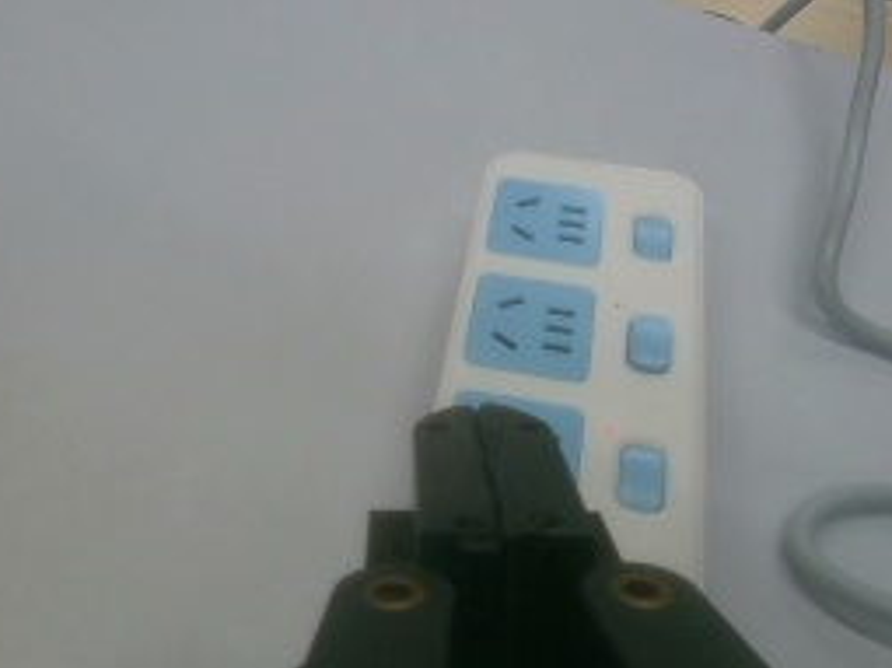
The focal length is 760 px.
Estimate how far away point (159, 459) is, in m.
0.223
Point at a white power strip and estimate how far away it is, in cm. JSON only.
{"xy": [575, 330], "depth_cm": 21.1}
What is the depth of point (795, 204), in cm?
27.9
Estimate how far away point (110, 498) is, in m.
0.216
